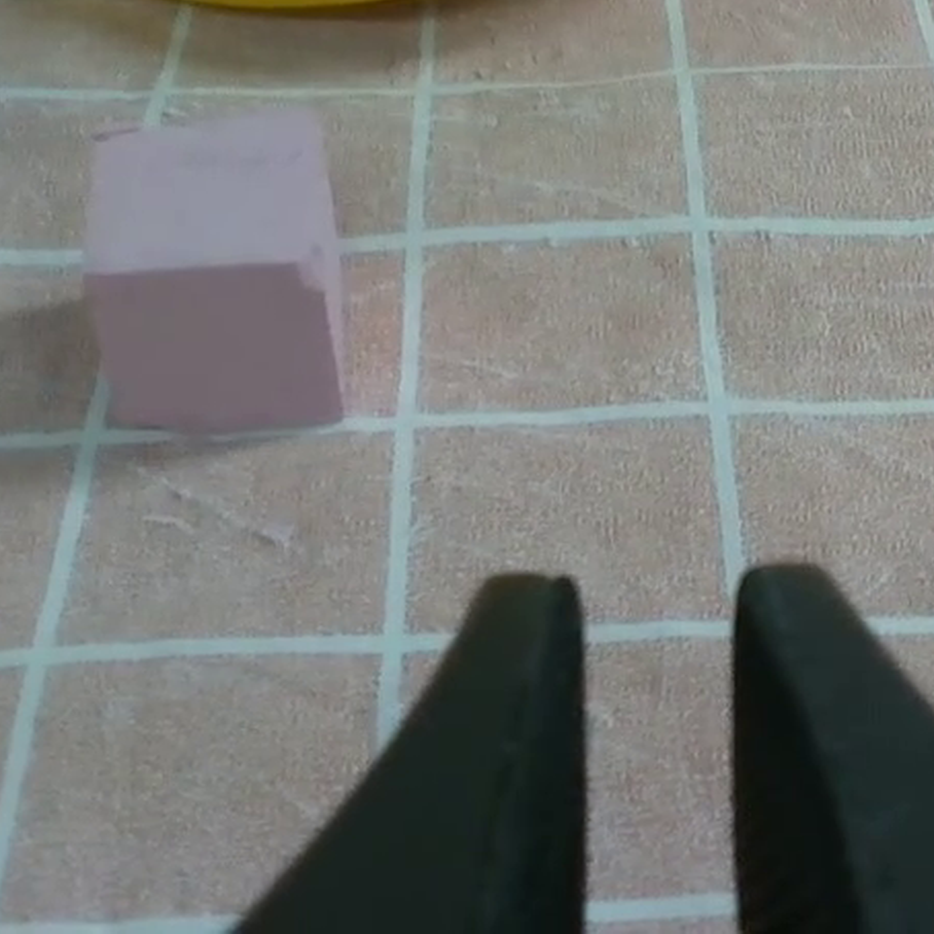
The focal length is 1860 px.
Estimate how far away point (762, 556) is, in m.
0.266
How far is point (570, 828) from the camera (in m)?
0.096
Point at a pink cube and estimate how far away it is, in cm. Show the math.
Pixel: (212, 200)
Endpoints: (201, 121), (225, 431)
Apparent span = √((225 − 201)² + (431 − 121)²) = 311 px
Physical span ≈ 4.7 cm
Distance = focal length × physical span ÷ apparent span = 1860 × 4.7 ÷ 311 = 28.1 cm
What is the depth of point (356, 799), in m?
0.088
